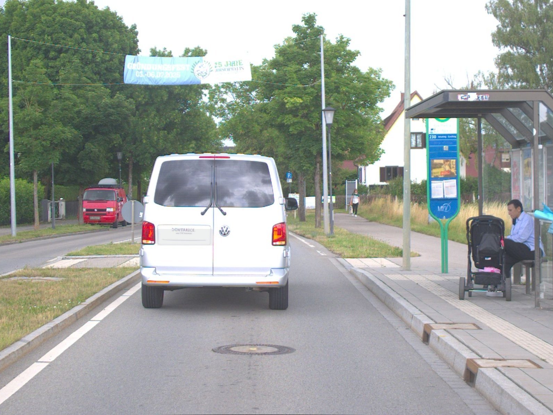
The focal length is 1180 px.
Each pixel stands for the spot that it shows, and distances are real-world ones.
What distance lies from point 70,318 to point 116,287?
3914 mm

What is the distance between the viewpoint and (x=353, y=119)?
147 ft

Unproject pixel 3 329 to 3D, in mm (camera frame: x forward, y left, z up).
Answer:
(12206, 2826, -1251)

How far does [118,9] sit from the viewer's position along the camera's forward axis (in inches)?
2735

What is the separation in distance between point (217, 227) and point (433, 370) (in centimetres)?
438

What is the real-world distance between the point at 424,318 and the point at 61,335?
3.91 metres

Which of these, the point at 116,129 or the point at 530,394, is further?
the point at 116,129

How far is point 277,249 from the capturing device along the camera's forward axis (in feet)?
46.0

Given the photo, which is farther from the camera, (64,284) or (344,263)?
(344,263)

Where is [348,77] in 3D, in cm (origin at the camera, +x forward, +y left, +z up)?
(4659, -283, 506)

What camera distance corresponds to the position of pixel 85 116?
151 ft

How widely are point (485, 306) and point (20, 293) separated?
22.1 ft

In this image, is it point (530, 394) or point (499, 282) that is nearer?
point (530, 394)

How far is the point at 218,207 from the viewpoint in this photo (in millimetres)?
13972

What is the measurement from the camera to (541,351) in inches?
407

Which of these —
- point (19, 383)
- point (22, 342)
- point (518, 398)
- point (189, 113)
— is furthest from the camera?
point (189, 113)

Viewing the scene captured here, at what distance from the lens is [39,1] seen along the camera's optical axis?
71.2 metres

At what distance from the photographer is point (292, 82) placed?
149 ft

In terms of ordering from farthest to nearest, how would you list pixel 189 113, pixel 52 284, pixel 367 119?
pixel 189 113 > pixel 367 119 > pixel 52 284

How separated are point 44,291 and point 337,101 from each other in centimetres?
3179

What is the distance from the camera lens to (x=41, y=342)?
11.0 m

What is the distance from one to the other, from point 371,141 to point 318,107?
9.07ft

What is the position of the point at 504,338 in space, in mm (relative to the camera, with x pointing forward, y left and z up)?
(11140, -2130, -1221)
